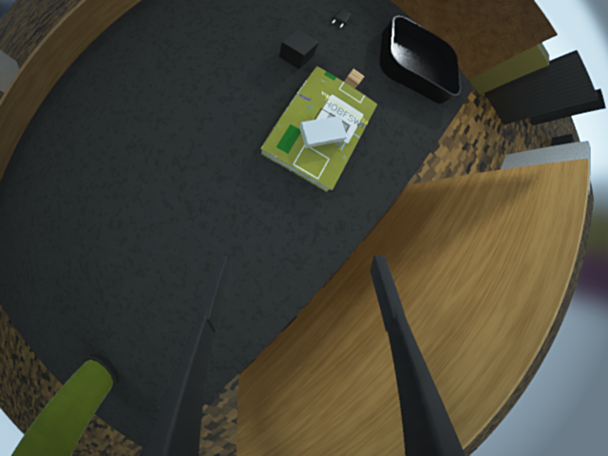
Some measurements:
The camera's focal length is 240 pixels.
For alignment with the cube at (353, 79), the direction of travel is right.
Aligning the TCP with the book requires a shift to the right.
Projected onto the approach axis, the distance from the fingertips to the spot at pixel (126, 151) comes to 25.6 cm.
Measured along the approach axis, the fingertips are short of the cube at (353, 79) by 37.0 cm.
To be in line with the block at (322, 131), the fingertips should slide 3.2 cm to the right.
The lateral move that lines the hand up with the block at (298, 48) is 0.3 cm to the left.
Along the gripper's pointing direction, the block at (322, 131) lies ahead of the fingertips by 27.2 cm.
